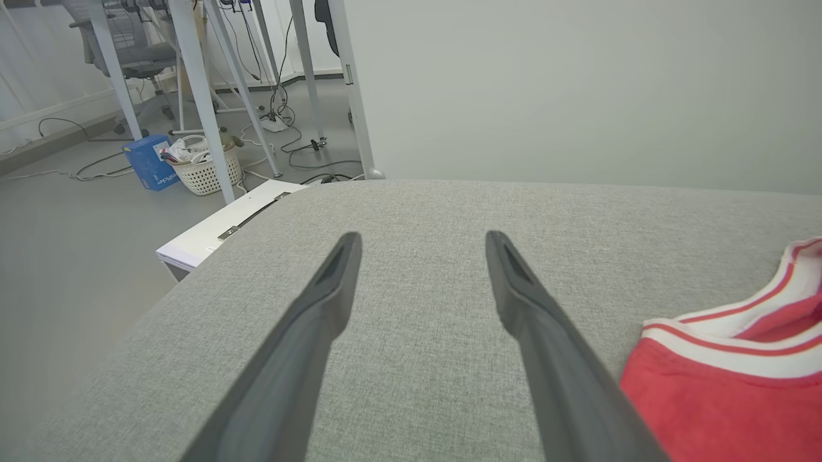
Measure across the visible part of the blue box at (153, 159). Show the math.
Actual span: about 20.4 cm
Endpoints: (143, 138), (166, 186)
Span in the image = sqrt((166 - 143)^2 + (186 - 138)^2) = 53 px
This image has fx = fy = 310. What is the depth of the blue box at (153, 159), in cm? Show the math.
Distance = focal length * actual span / span in the image = 310 * 20.4 / 53 = 119.3 cm
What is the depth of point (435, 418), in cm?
15.7
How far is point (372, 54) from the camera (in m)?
0.54
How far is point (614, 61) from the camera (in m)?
0.44
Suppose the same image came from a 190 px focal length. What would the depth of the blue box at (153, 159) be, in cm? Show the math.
Distance = focal length * actual span / span in the image = 190 * 20.4 / 53 = 73.1 cm
